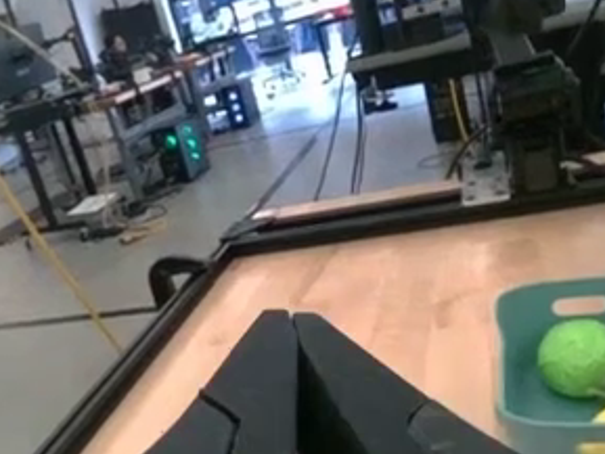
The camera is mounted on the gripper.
<question>Which is farther out, pixel (474, 339) or pixel (185, 189)?</question>
<answer>Pixel (185, 189).</answer>
<question>Verify: pixel (74, 356) has smaller depth from the camera than pixel (503, 367).</question>
<answer>Nope.</answer>
<question>How far is pixel (287, 21) from where the picture was taken, in cm? A rough figure will do. Write numbers in words.</question>
<answer>Four hundred ninety-eight centimetres.</answer>
<question>For pixel (178, 222) and pixel (231, 42), whose distance to the camera is larger?</question>
<answer>Pixel (231, 42).</answer>
